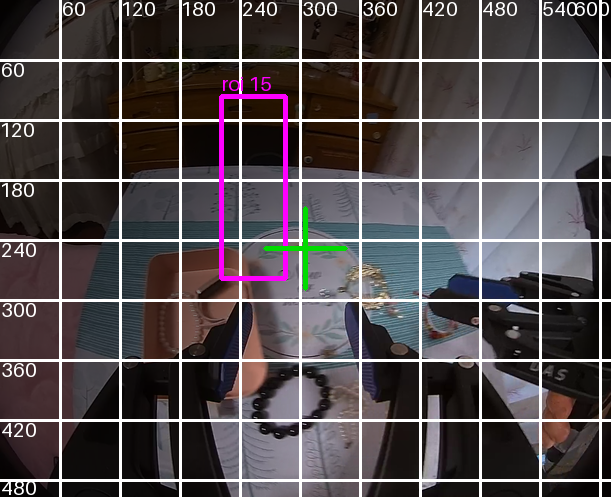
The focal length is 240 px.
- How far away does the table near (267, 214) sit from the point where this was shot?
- 38.6cm
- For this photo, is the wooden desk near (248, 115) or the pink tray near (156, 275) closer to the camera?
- the pink tray
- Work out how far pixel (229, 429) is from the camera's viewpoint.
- 18.6cm
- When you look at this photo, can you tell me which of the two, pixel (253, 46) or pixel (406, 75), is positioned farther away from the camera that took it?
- pixel (253, 46)
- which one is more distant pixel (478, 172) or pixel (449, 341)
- pixel (478, 172)
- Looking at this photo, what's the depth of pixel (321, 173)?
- 48.2cm
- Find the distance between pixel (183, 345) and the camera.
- 23.7cm
